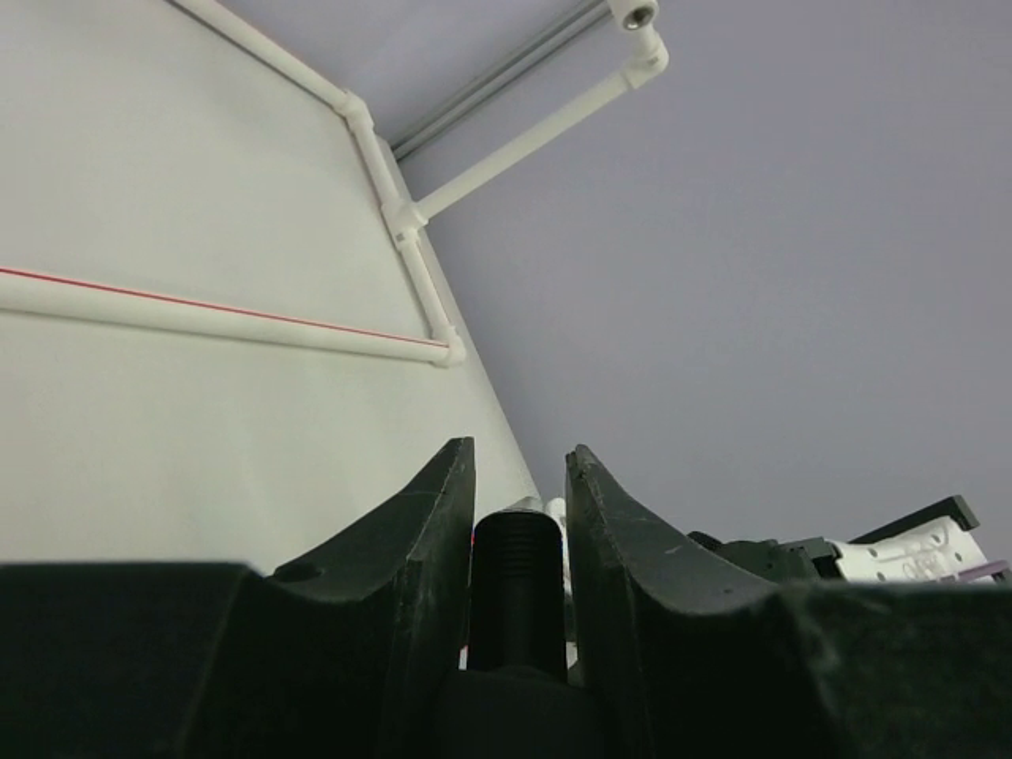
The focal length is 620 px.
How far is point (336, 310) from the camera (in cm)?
62.1
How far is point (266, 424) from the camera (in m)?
0.464
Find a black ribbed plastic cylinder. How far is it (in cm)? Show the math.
Position in the image: (517, 631)
Endpoints: (517, 509), (517, 666)
Size in the image = 666 - 509 = 157 px
Real size: about 3.2 cm
Distance from the camera = focal length * real size / size in the image = 620 * 3.2 / 157 = 12.6 cm
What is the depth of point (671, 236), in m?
0.841
